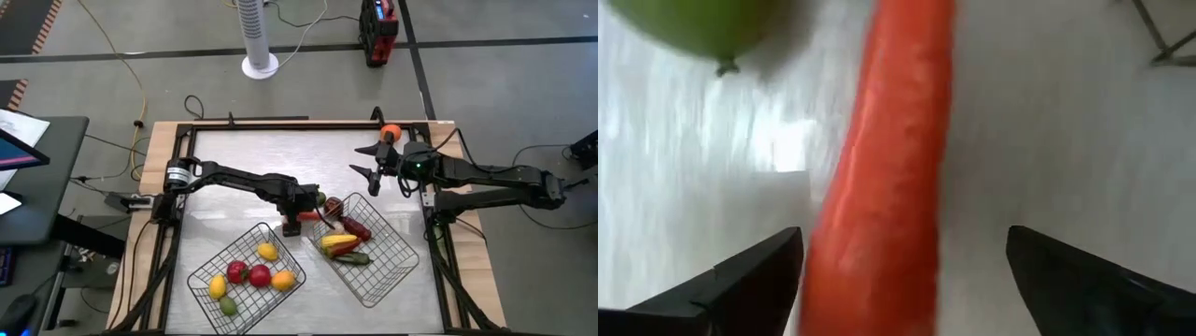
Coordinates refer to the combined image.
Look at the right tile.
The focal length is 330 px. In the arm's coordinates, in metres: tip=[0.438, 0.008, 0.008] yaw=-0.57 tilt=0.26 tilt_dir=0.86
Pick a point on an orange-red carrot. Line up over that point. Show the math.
Orange-red carrot: at (886, 173)
Where the gripper would land: (904, 242)
Offset right in the picture ≈ -0.007 m
Offset up in the picture ≈ 0.024 m
Picture right, in the arm's axes = (cos(yaw), sin(yaw)) = (cos(-0.57), sin(-0.57)) = (0.842, -0.540)
Picture up, in the arm's axes = (-sin(yaw), cos(yaw)) = (0.540, 0.842)
Move = offset right × picture right + offset up × picture up = -0.007 × (0.842, -0.540) + 0.024 × (0.540, 0.842) = (0.007, 0.024) m
Target = tip + move = (0.438, 0.008) + (0.007, 0.024) = (0.445, 0.032) m
Distance to move = √(0.007² + 0.024²) = 0.025 m
Lined up to begin with (within 0.02 m)? 0.025 ≥ 0.02, so no
